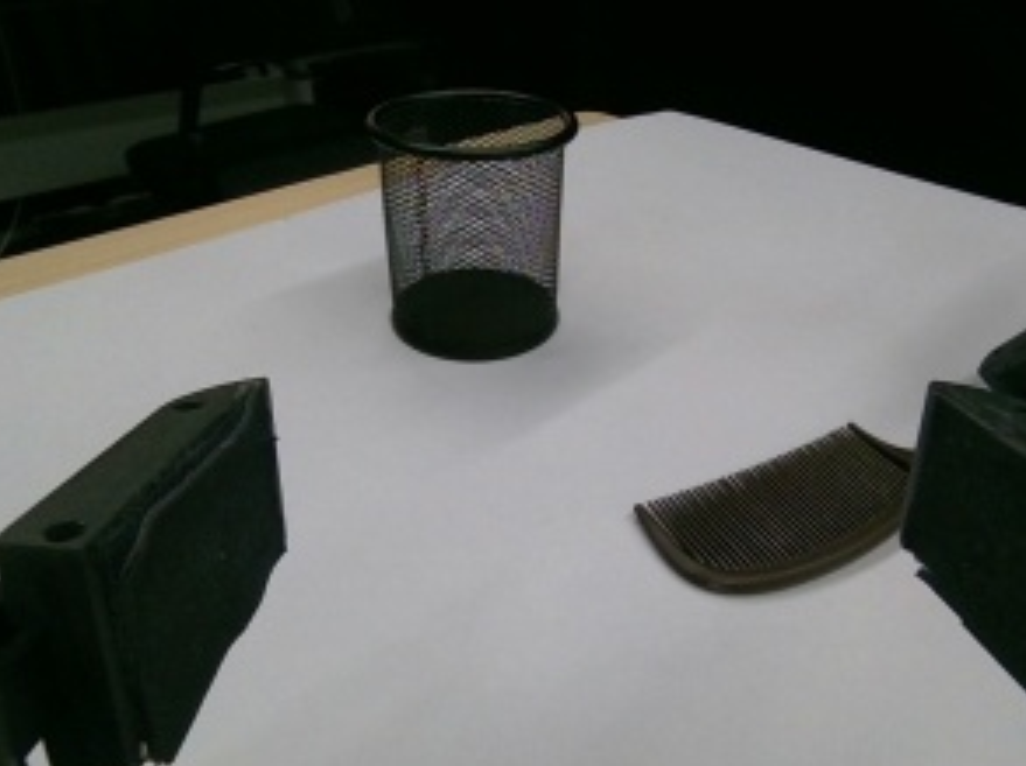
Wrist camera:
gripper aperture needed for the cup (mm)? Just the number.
75
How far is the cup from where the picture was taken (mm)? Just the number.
308
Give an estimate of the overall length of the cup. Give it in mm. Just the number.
128
